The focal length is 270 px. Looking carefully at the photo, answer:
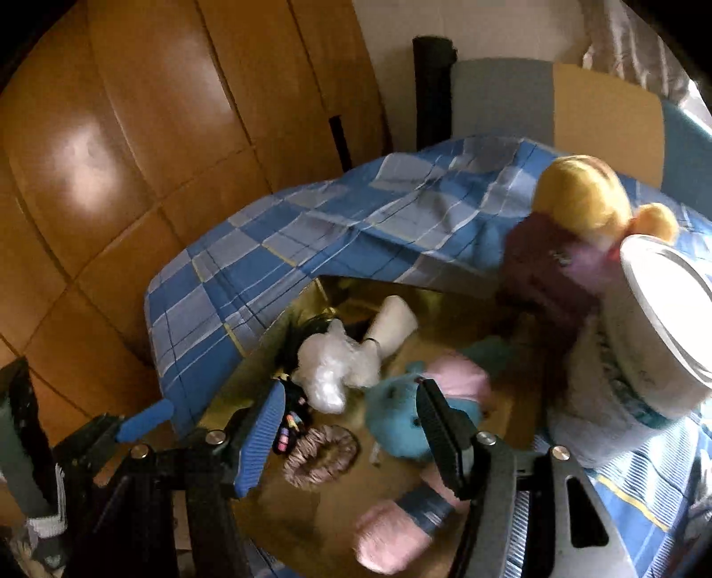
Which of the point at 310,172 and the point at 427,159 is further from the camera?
the point at 310,172

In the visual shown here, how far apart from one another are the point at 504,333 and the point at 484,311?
1.23 inches

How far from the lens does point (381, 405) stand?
0.657ft

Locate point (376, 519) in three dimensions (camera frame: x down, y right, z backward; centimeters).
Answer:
(15.1, 1.9, -15.4)

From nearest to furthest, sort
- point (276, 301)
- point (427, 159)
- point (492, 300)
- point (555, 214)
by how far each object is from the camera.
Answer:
point (555, 214)
point (492, 300)
point (276, 301)
point (427, 159)

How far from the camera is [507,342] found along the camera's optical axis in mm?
228

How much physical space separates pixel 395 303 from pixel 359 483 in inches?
6.97

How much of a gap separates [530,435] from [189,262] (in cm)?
76.1

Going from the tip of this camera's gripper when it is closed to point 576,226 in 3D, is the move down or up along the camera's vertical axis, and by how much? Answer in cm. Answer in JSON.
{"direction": "up", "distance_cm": 10.4}

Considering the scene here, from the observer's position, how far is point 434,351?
27.8cm

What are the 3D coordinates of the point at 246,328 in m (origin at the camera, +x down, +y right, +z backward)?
(0.027, -0.154, -0.386)

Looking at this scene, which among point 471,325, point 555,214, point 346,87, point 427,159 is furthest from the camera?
point 346,87

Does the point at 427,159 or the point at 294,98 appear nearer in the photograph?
the point at 427,159

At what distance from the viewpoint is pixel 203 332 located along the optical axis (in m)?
0.409

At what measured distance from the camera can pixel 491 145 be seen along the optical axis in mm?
518

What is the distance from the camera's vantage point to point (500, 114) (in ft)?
1.954

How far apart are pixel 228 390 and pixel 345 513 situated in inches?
6.63

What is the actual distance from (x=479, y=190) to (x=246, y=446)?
551 millimetres

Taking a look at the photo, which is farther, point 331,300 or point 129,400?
point 129,400

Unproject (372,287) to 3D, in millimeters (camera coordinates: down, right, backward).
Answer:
(-26, 26, -316)

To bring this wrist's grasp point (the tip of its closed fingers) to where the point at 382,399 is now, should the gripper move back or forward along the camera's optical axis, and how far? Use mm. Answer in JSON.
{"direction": "forward", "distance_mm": 73}

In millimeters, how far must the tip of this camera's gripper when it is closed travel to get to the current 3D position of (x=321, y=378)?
117

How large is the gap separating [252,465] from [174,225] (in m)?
0.912

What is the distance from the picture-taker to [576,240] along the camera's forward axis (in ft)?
0.554

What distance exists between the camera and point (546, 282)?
0.184 m

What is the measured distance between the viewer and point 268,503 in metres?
0.205

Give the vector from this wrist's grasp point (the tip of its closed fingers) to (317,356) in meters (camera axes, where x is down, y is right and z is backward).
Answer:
(0.006, -0.031, -0.118)
